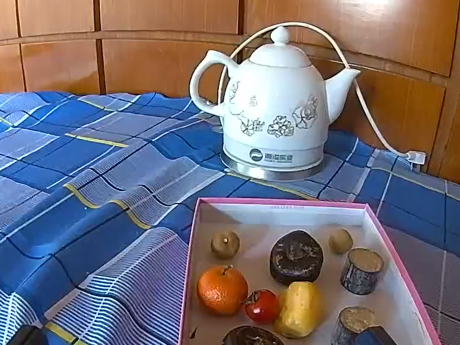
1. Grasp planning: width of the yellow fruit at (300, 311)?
3.2 centimeters.
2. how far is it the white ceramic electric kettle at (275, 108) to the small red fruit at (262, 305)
26.6 centimeters.
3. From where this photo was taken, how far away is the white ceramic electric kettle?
43.3 centimeters.
